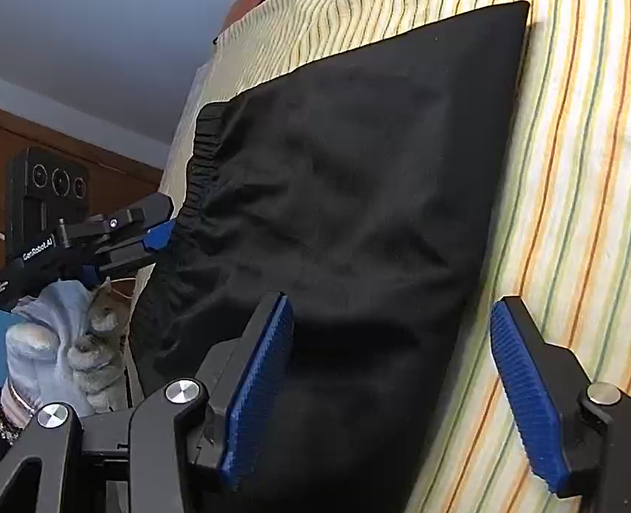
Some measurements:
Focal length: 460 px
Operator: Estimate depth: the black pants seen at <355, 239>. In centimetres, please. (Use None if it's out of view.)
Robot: 15.0 cm
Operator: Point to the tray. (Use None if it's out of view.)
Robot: None
